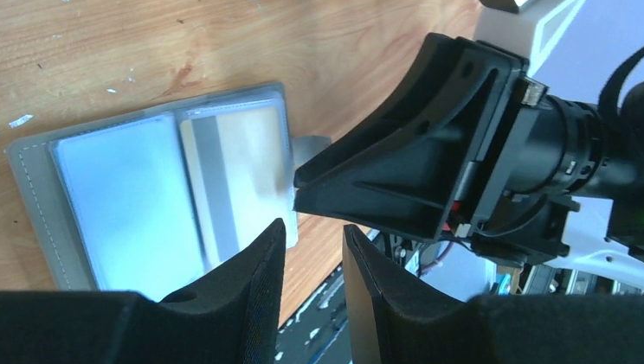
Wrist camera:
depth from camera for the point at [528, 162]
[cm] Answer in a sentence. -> Along the camera's viewing axis, the point at [528, 162] is 19.6 centimetres out.
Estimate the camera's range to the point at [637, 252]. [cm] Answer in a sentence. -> From where the picture was taken, the point at [637, 252] is about 23.2 centimetres away.
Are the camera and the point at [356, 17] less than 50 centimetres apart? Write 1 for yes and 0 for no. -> 1
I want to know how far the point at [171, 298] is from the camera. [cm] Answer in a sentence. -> Looking through the camera, the point at [171, 298] is about 7.1 centimetres away.
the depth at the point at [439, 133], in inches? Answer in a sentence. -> From where the picture was taken, the point at [439, 133] is about 7.0 inches away.
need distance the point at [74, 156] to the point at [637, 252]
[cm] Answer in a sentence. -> The real-world distance between the point at [74, 156] and the point at [637, 252] is approximately 31.0 centimetres.
